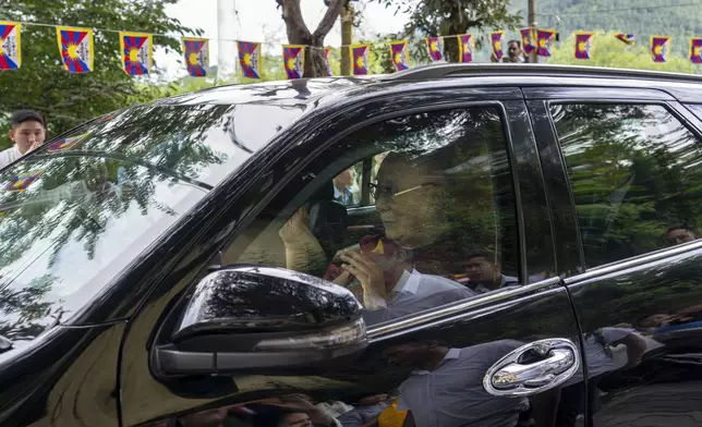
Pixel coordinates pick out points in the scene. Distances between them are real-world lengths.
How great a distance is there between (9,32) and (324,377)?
8.71 metres

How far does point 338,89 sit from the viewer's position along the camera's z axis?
191 centimetres

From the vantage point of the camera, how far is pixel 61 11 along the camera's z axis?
36.2ft

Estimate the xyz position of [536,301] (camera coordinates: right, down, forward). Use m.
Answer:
(0.45, 0.21, 1.82)

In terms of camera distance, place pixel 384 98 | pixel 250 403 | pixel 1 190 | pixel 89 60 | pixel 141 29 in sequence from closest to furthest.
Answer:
pixel 250 403 < pixel 384 98 < pixel 1 190 < pixel 89 60 < pixel 141 29

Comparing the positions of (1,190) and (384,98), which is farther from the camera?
(1,190)

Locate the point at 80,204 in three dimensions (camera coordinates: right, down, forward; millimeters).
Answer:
(-661, -23, 1840)

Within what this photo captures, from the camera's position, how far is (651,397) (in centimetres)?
193

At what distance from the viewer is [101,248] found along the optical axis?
158 centimetres

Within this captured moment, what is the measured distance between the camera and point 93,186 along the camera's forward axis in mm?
1886

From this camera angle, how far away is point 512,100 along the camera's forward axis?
1.98 meters

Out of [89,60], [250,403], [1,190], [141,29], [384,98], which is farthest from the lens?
[141,29]

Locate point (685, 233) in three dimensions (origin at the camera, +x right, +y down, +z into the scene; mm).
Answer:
(1005, 61, 2268)

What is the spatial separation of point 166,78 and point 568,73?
37.1ft

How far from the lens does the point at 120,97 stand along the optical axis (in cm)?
1170

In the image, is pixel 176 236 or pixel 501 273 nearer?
pixel 176 236

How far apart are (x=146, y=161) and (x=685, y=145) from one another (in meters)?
1.63

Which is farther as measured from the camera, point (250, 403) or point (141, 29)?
point (141, 29)

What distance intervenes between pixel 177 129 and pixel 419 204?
2.15 ft

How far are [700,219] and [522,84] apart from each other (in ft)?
2.56

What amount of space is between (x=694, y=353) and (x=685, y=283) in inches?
7.6

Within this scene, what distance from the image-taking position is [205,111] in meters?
2.00

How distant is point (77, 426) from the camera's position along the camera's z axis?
1.29m
